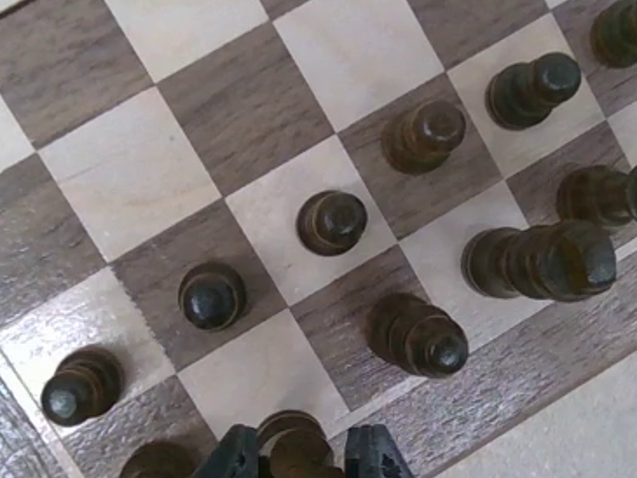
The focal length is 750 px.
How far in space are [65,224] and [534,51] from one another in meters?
0.12

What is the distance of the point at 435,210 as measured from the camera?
7.20 inches

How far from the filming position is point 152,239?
0.579ft

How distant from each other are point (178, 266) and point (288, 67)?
53 mm

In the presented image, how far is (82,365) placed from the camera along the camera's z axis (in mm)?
161

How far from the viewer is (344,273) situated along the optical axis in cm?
18.0

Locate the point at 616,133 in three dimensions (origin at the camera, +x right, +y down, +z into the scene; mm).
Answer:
(75, -26, 188)

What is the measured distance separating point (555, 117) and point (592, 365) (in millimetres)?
63

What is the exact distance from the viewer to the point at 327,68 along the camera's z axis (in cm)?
18.1

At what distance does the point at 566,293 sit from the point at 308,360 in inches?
2.64

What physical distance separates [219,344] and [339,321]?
0.03 meters

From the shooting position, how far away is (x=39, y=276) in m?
0.17

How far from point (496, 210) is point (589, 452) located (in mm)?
82

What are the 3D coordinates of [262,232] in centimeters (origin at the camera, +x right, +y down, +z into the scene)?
(-1.3, -0.1, 17.9)

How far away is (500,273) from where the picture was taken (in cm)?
16.4

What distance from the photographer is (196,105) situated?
7.01 inches

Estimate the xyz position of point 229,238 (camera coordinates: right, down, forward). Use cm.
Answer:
(-2.1, 0.0, 17.8)

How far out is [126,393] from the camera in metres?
0.17
